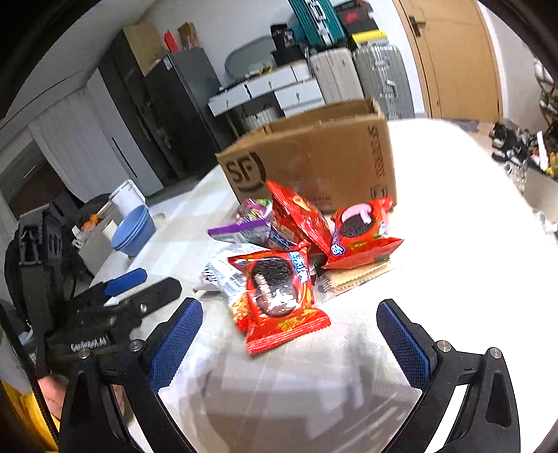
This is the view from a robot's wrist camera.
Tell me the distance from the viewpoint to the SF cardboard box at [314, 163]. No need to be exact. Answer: About 23 cm
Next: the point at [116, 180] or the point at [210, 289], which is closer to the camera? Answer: The point at [210, 289]
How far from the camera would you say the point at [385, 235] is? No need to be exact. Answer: About 17 cm
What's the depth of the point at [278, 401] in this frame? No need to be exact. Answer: About 14 cm
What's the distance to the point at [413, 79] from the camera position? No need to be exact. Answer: About 142 cm
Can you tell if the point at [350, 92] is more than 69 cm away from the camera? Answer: Yes
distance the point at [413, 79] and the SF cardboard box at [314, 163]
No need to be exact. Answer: About 232 cm
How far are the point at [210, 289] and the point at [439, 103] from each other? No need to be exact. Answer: About 263 cm
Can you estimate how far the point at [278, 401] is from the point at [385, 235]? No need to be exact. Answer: About 16 cm
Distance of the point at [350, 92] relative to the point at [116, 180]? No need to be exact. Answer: About 382 cm
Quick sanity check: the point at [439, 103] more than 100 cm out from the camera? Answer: Yes
